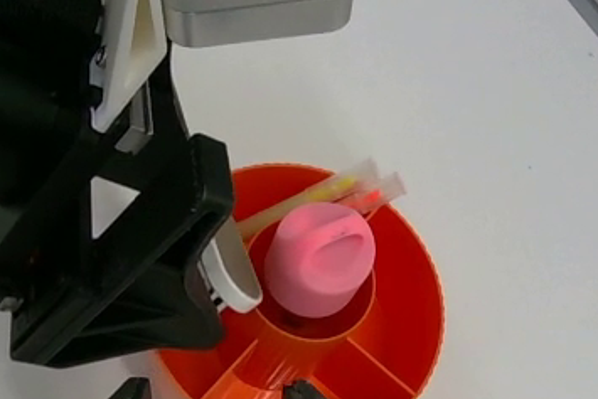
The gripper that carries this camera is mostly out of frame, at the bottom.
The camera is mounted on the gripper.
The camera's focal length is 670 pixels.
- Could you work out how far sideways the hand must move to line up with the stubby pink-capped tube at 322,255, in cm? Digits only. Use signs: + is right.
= 4.1
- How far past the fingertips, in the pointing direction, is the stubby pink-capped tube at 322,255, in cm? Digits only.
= 10.1
